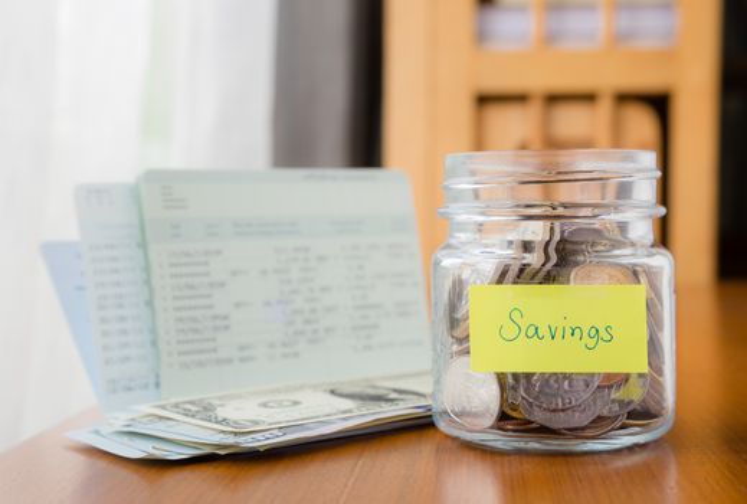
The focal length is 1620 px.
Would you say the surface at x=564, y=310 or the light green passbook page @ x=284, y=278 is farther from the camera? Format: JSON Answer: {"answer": "light green passbook page @ x=284, y=278"}
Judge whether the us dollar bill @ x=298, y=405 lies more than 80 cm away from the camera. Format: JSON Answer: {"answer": false}
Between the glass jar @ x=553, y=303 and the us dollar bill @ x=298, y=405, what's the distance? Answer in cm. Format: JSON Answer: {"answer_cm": 10.6}
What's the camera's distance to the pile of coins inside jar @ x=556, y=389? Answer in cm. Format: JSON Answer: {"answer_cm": 48.1}
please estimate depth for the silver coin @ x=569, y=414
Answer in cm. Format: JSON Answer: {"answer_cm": 47.9}
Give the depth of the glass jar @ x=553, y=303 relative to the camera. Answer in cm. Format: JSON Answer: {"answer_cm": 48.9}
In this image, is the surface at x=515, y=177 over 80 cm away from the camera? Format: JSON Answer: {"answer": false}
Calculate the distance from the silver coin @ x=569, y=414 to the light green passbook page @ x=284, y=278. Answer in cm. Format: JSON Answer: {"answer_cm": 17.7}
